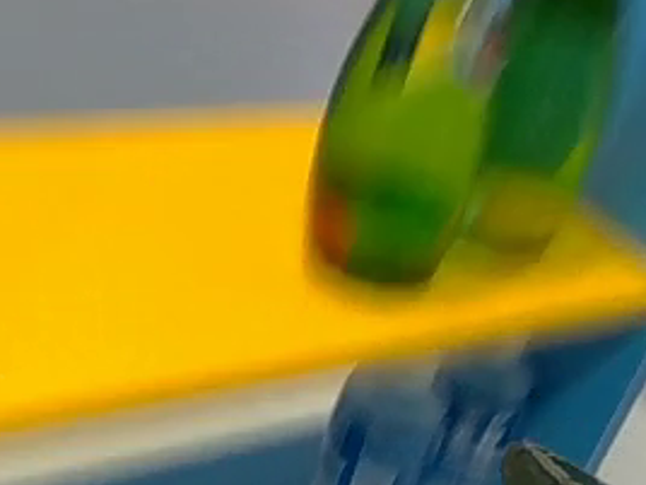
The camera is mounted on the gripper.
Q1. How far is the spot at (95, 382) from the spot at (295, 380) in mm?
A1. 81

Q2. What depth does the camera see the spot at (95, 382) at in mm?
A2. 322

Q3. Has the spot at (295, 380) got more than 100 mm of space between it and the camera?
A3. Yes

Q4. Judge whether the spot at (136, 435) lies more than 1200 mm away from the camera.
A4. No

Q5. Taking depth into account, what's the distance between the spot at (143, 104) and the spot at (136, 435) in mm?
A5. 233

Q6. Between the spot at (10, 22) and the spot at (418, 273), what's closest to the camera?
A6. spot at (418, 273)

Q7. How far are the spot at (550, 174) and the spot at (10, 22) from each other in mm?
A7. 345

